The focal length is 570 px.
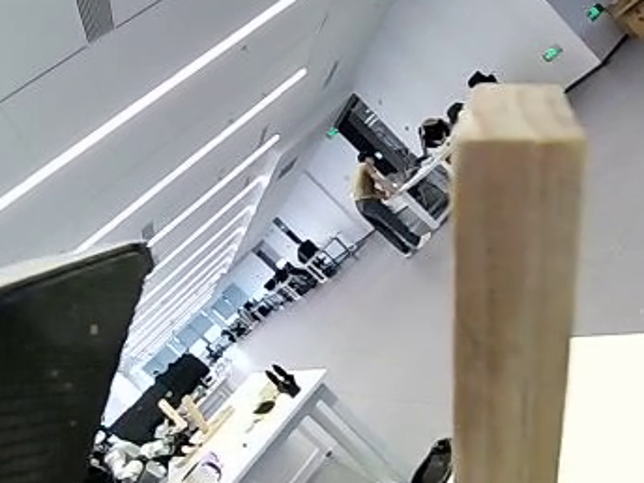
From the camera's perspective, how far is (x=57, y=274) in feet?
0.264

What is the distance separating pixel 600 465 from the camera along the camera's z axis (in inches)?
20.32

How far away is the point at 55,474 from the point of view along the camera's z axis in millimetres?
82

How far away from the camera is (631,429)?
20.31 inches

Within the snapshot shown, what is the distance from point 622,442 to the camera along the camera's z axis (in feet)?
1.683
